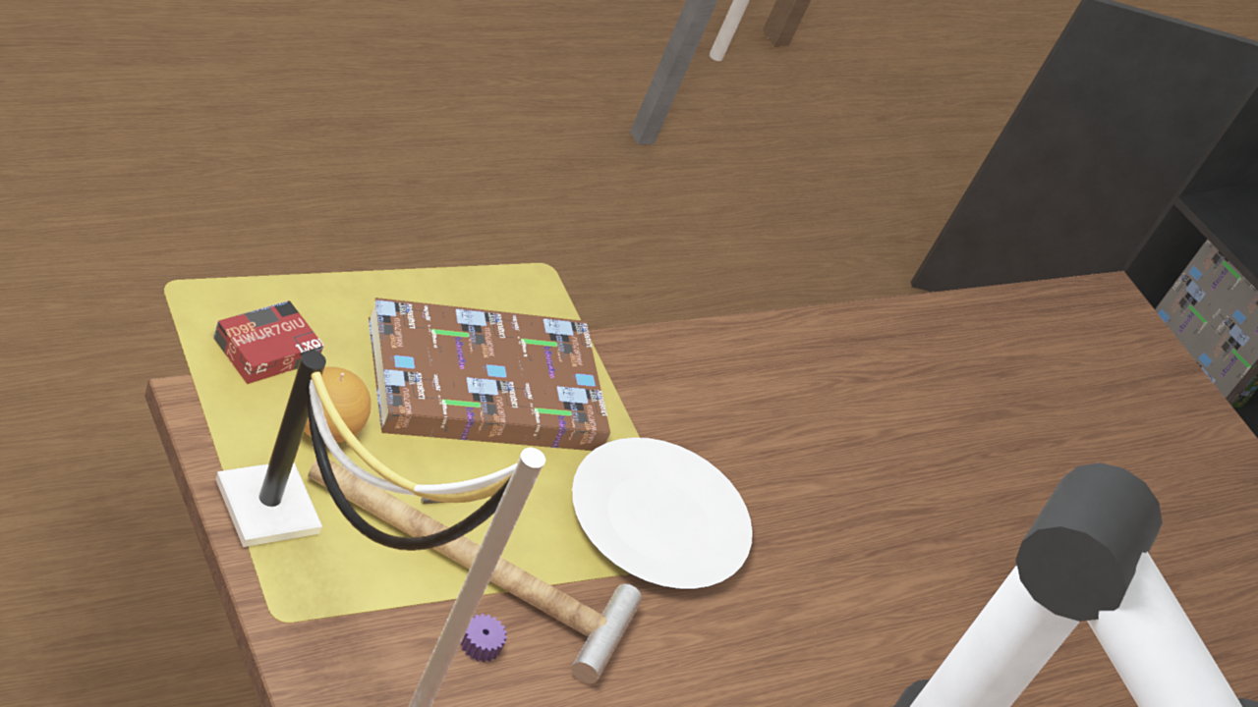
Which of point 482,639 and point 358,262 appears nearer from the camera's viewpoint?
point 482,639

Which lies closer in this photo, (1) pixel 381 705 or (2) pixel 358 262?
(1) pixel 381 705

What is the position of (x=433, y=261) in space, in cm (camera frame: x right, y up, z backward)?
(-31.2, 14.7, -295.5)

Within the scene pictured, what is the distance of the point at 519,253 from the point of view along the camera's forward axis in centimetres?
303.7

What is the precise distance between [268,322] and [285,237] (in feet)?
3.47

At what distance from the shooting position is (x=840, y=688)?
1804 millimetres

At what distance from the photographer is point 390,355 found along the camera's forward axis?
1868 millimetres

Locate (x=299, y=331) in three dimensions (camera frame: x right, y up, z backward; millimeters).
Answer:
(-331, 22, -1854)

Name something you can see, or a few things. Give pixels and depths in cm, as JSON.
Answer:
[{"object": "plate", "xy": [661, 513], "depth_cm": 188.0}, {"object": "box", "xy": [266, 341], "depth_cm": 183.0}]

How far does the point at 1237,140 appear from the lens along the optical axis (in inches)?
124.02

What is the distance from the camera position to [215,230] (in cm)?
284.0

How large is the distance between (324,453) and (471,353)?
343mm

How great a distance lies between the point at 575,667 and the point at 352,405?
32.8cm

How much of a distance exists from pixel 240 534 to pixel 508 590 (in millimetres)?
253

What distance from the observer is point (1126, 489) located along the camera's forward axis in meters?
1.43

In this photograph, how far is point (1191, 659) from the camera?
1386mm

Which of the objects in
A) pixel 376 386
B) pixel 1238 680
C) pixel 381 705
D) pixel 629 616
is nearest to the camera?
pixel 381 705

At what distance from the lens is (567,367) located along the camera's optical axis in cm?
194.2
